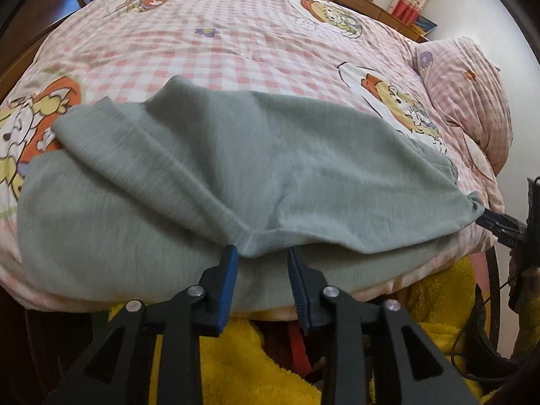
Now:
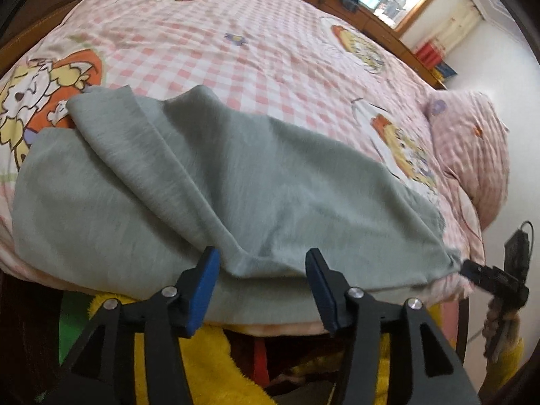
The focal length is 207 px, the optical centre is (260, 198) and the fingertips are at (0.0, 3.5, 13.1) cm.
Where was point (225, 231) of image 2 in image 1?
[224, 210]
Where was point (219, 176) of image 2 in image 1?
[211, 158]
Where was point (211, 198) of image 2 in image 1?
[207, 182]
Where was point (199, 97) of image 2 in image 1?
[175, 87]
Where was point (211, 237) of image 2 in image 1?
[211, 219]
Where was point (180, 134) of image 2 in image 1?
[166, 128]
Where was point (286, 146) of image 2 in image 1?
[276, 117]
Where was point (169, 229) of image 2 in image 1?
[168, 221]
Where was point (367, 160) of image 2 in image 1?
[365, 116]
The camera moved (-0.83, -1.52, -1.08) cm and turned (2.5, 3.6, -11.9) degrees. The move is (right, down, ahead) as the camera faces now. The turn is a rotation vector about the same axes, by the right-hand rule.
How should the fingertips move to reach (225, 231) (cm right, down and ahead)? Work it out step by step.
Match in image 1: (224, 210)
Lens distortion: small
Corrected for the turn = (224, 210) rotated by (-2.5, -3.6, 11.9) degrees = (208, 210)
Parallax in y = 210 - 231 = -21 px
Pixels from centre = 210 - 198 = 12 px
Depth = (focal length * move down - pixels from centre * move ahead) / parallax = (207 * (-1.52) - 12 * (-1.08)) / (-21) = (-314.64 - (-12.96)) / (-21) = -301.68 / (-21) = 14.4 cm
Right of the camera = (x - centre x) * depth / focal length = (225 - 260) * 14.4 / 207 = -2.4 cm
Down from the camera = (y - centre y) * depth / focal length = (231 - 198) * 14.4 / 207 = 2.3 cm
From the fingertips = (right, down, depth) - fingertips = (-2.4, 2.3, 14.4) - (0.0, 3.5, 13.1) = (-2.4, -1.2, 1.3) cm
Between the fingers? no
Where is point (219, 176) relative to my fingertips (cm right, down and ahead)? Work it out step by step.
Match in image 1: (211, 158)
Lens distortion: too large to triangulate
Depth by eye ~ 15.8 cm
Right of the camera = (x - centre x) * depth / focal length = (219 - 260) * 15.8 / 207 = -3.1 cm
Down from the camera = (y - centre y) * depth / focal length = (176 - 198) * 15.8 / 207 = -1.7 cm
From the fingertips = (right, down, depth) - fingertips = (-3.1, -1.7, 15.8) - (0.0, 3.5, 13.1) = (-3.1, -5.2, 2.7) cm
Between the fingers? no
